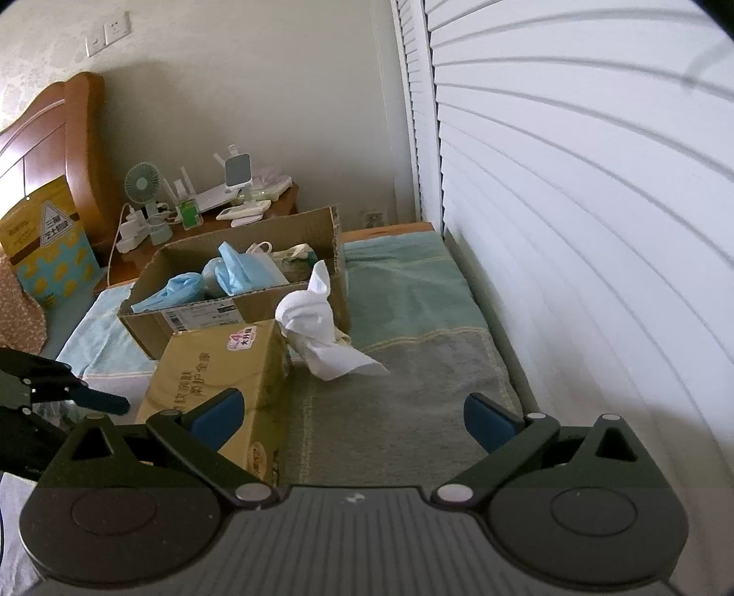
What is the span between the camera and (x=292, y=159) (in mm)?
881

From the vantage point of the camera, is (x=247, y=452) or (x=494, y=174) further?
(x=494, y=174)

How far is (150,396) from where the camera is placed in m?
0.202

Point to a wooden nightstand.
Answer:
(275, 212)

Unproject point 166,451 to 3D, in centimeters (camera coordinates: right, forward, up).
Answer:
(-4.4, 6.7, -3.2)

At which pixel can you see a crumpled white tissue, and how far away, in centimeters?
[317,325], 24.0 centimeters

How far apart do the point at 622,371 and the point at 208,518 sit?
16.9cm

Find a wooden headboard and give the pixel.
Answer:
[50,137]

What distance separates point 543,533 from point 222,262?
0.362 metres

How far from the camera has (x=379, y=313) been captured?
31.6 centimetres

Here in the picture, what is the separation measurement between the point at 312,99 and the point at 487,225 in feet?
2.379

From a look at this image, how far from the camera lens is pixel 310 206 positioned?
0.976m

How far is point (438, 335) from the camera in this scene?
0.281m

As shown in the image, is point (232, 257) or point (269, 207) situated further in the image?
point (269, 207)

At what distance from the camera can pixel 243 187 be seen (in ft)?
2.441

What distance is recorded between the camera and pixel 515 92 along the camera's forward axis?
0.173 metres

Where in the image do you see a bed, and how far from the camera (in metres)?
[413, 293], 0.330 metres

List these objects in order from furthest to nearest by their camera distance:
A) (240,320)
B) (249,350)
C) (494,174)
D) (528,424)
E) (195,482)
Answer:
1. (240,320)
2. (494,174)
3. (249,350)
4. (528,424)
5. (195,482)

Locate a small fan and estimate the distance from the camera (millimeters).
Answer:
[143, 183], 677 millimeters

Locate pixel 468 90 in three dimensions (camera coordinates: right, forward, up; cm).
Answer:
(10.6, 25.7, 21.0)

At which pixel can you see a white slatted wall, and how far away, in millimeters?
(573, 183), 143 millimeters

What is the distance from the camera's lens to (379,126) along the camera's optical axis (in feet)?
2.719

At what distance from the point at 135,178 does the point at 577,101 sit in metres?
0.879
